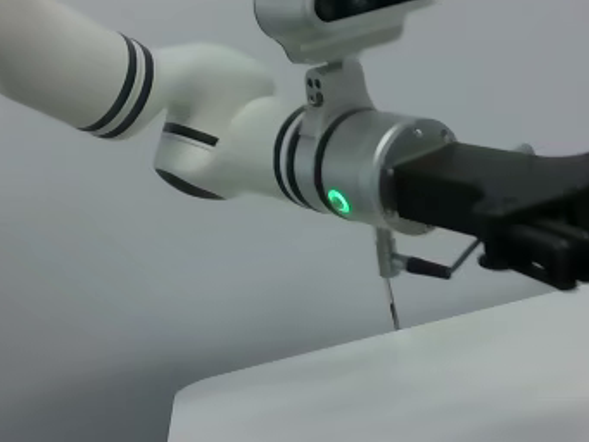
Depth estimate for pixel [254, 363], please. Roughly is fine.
35in

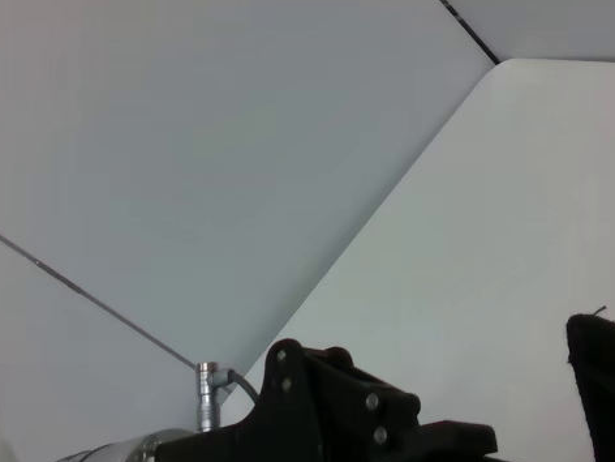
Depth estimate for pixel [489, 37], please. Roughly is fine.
29in

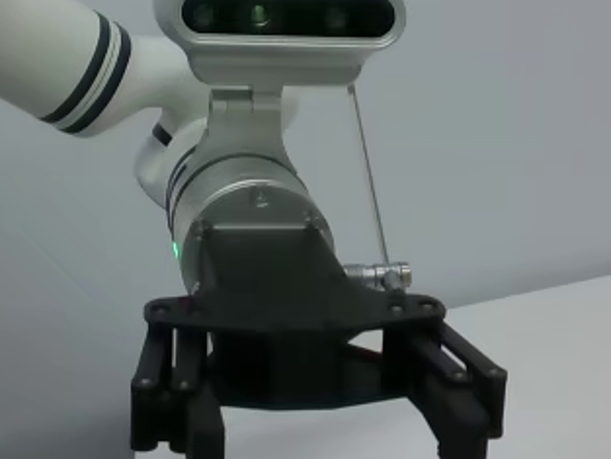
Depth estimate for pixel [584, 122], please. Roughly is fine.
34in

